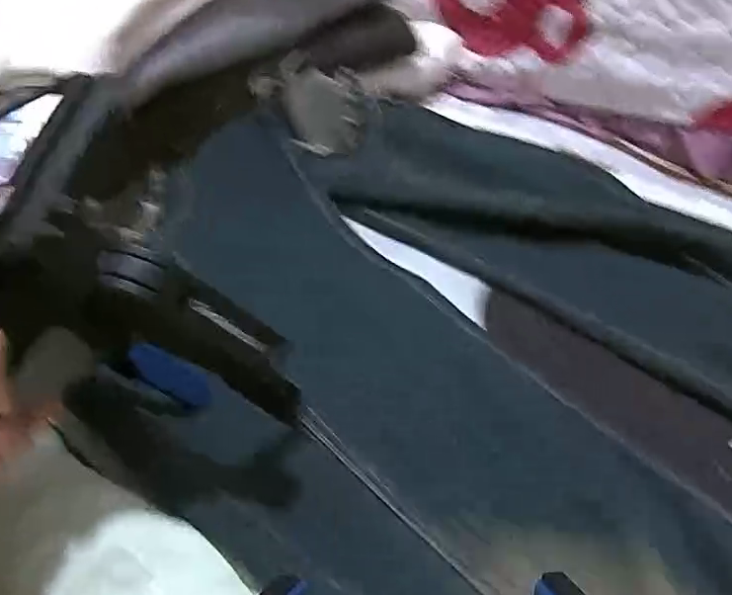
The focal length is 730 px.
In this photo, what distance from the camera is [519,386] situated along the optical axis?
15.40 inches

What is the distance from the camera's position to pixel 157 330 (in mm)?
237

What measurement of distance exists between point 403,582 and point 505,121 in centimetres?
50.9

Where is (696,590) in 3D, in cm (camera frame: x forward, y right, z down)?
(29.2, 15.1, 13.0)

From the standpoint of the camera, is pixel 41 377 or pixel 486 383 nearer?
pixel 41 377

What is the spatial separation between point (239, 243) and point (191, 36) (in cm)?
16.3

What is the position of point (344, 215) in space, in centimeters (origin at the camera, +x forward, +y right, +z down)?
(55.4, -1.7, -6.2)

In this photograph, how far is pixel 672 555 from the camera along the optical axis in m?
0.307

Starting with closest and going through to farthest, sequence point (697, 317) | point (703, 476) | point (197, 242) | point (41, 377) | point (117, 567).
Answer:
1. point (41, 377)
2. point (117, 567)
3. point (703, 476)
4. point (697, 317)
5. point (197, 242)

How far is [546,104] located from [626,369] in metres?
0.372

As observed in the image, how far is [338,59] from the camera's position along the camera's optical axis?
0.628m

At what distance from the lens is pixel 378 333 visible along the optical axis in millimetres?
425

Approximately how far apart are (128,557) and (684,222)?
1.319 ft

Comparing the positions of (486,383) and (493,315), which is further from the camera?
(493,315)

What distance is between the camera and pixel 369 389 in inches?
15.41

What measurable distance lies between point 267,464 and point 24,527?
0.128m

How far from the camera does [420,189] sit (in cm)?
54.1

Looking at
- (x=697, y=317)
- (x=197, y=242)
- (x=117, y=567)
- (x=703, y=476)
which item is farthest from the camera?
(x=197, y=242)

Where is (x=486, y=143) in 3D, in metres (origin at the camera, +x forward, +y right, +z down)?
(0.571, 0.093, -0.123)

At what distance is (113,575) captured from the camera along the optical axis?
30.1 centimetres

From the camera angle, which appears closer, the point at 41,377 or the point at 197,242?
the point at 41,377

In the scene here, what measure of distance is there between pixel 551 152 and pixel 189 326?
0.408 meters

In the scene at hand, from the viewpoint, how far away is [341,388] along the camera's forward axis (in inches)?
15.50
